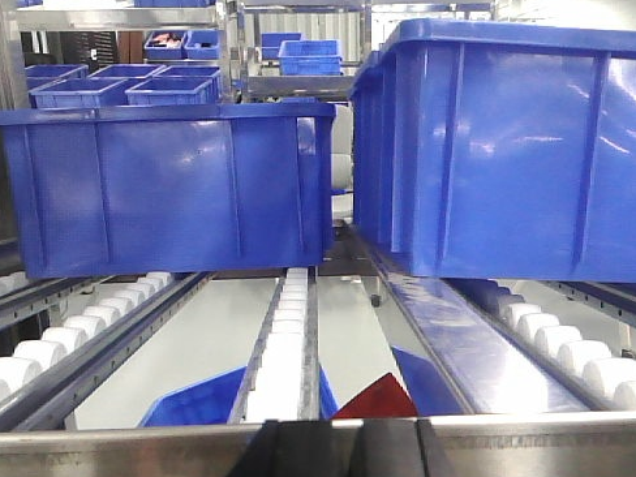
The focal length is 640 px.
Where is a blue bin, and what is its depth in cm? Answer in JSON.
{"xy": [125, 189], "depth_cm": 65.4}
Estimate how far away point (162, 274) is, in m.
0.67
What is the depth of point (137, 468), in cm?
18.5
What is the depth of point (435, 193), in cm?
44.3
